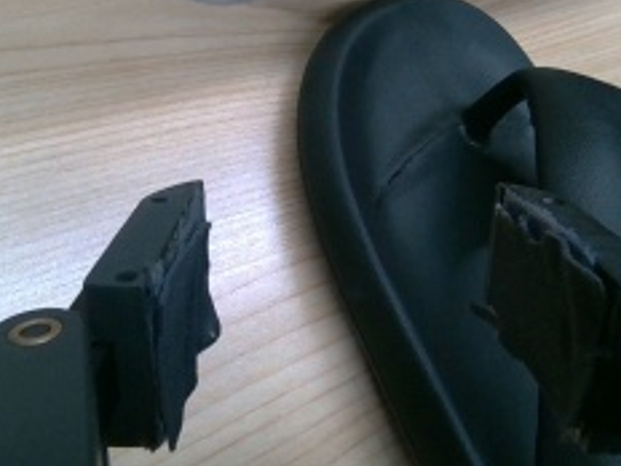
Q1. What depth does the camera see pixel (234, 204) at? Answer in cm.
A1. 17.6

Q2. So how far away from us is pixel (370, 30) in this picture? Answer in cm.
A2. 19.5

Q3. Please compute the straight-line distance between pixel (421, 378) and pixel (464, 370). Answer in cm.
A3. 1.3

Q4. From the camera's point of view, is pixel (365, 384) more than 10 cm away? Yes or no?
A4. Yes.

